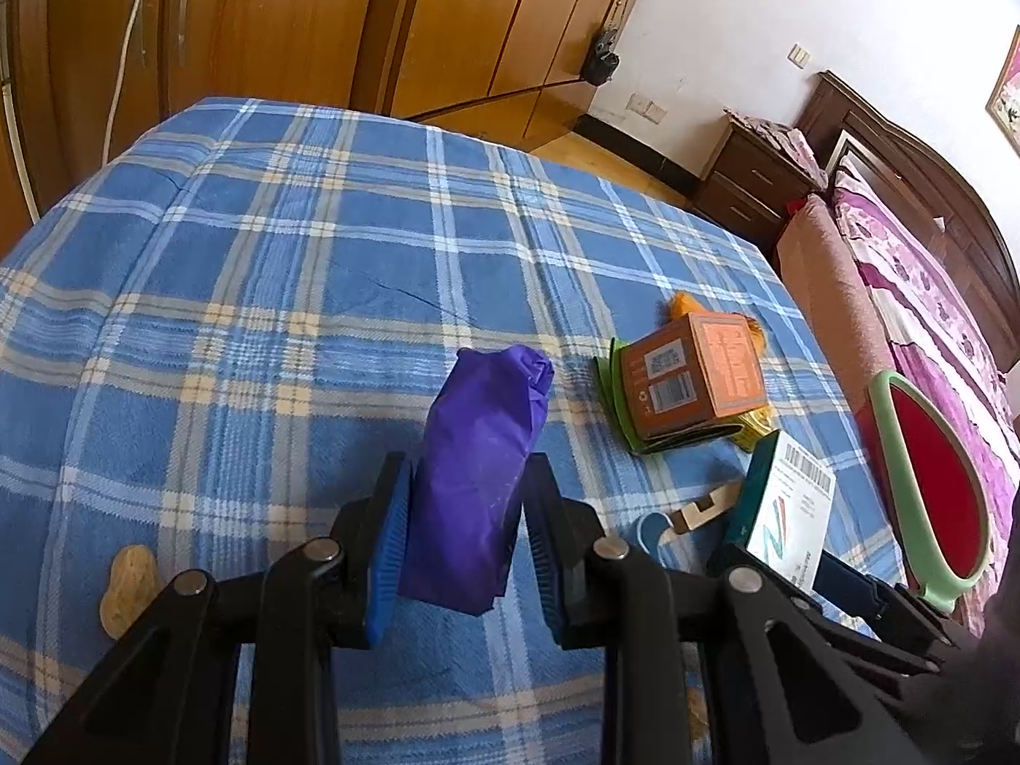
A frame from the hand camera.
Q1. Determine if the purple wrapper seen at column 487, row 415 sits right or left of the orange carton seen at column 694, row 372 in the picture.
A: left
B: right
A1. A: left

Q2. Given the purple wrapper seen at column 487, row 415, is the blue checked cloth seen at column 200, row 356 left or right of it in the image?
A: left
B: right
A2. A: left

Q3. Is the purple wrapper seen at column 487, row 415 thinner than 5 centimetres in width?
A: No
B: Yes
A3. B: Yes

